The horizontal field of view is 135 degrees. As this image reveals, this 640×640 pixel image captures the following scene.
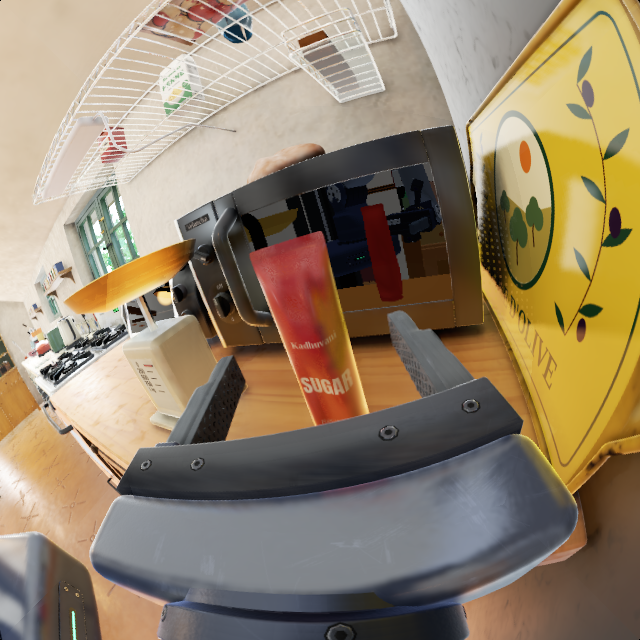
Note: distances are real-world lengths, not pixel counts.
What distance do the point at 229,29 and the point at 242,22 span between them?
0.272 ft

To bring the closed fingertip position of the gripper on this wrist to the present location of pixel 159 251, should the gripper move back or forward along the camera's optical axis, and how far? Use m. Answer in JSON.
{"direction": "forward", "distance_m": 0.072}

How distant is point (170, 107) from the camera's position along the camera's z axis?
53.7cm

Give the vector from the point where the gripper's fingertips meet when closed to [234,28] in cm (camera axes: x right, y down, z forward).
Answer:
(-18.3, -65.8, 17.2)

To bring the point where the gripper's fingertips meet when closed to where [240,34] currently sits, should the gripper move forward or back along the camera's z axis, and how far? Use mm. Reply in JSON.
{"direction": "forward", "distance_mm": 182}

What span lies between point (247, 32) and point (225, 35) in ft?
0.159

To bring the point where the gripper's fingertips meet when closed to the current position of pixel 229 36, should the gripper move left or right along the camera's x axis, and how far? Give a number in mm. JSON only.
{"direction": "left", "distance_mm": 191}

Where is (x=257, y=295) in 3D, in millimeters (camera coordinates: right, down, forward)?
(-97, -38, 414)

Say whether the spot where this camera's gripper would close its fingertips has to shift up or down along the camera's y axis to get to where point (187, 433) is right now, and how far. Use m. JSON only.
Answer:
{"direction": "down", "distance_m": 0.028}

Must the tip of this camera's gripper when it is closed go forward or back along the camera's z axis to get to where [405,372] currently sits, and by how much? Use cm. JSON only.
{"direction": "forward", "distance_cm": 15.2}

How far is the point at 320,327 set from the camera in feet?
0.559

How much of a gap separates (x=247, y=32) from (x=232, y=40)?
39mm

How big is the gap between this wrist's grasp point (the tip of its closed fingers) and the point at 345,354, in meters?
0.037

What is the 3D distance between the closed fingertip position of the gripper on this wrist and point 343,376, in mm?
40

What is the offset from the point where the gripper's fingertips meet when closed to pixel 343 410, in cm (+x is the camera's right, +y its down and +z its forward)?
(2.1, 4.8, 3.4)

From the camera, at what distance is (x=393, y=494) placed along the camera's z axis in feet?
0.136

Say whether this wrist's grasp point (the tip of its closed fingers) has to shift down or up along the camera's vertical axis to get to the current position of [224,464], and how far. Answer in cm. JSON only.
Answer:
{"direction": "down", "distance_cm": 1.9}

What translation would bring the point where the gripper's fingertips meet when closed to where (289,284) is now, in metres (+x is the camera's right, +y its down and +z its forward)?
(-0.015, -0.039, 0.013)

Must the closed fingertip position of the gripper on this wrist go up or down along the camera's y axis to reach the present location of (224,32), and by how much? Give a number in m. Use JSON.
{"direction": "up", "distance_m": 0.641}

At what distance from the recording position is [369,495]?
0.043 meters
